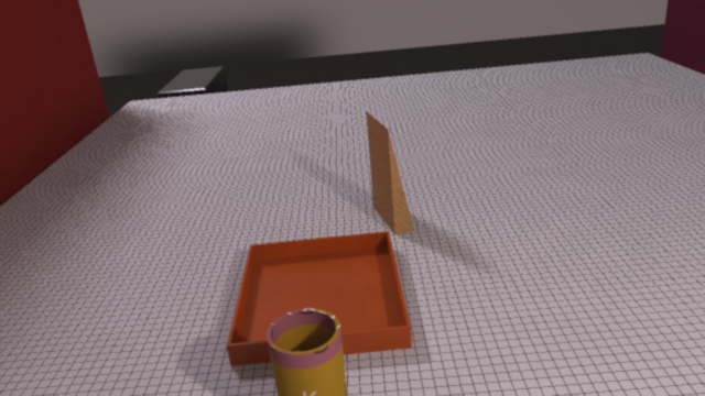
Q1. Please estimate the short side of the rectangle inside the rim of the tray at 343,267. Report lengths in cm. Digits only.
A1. 13.7

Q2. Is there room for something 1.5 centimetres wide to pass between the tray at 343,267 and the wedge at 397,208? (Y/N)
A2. Y

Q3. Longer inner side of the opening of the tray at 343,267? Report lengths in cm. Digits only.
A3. 15.6

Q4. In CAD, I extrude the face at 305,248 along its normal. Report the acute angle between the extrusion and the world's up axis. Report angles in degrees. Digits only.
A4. 90

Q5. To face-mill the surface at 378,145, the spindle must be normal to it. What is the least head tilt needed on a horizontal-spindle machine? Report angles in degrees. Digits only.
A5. 0

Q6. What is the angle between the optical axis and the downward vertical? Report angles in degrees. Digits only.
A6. 66

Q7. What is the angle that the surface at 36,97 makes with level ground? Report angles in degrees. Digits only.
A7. 90

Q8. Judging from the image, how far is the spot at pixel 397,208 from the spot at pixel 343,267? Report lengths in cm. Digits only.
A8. 9.3

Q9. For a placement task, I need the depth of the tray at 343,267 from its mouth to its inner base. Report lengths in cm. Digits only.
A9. 1.7

